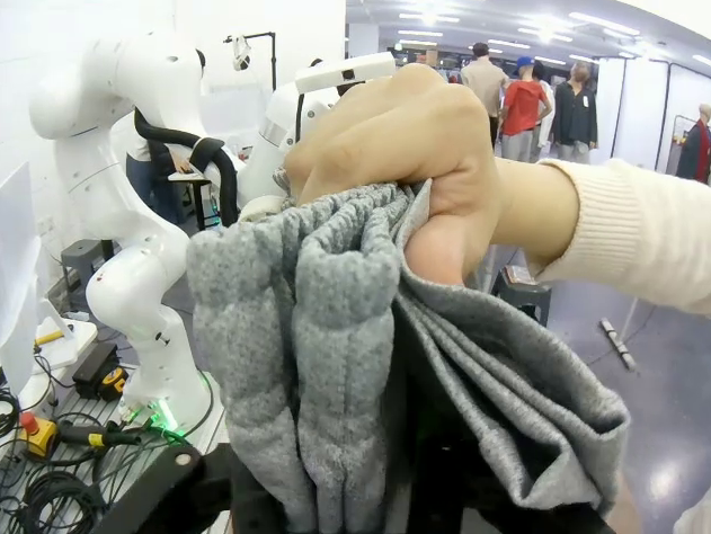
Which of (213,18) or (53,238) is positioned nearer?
(53,238)

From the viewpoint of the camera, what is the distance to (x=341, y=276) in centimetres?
7.0

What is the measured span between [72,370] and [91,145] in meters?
0.587

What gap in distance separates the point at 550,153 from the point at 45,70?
15.351 feet

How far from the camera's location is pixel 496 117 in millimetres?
3666

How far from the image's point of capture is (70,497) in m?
0.552

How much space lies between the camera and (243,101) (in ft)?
7.604

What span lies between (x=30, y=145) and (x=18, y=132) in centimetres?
16.4

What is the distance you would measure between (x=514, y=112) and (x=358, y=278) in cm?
390.6

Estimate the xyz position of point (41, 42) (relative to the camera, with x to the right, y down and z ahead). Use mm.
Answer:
(-2088, -1520, 1830)

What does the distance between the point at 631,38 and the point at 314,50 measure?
175.27 inches

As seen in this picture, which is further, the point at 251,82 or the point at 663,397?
the point at 251,82

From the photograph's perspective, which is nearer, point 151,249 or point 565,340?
point 151,249

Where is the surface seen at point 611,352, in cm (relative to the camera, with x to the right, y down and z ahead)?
(151.2, 49.2, 205.7)

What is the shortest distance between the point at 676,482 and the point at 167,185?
3479 mm

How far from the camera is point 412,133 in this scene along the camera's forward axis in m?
0.137

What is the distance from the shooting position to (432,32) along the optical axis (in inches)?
218.78

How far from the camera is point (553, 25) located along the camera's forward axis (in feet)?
15.844

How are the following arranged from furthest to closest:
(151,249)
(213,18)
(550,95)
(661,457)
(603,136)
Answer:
(603,136) > (550,95) > (213,18) > (661,457) > (151,249)

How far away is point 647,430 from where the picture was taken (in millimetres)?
1507

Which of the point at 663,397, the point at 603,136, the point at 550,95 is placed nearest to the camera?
the point at 663,397

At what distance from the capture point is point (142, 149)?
2517 millimetres

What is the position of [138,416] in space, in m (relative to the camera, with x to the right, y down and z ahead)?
(-0.439, 0.298, 0.706)
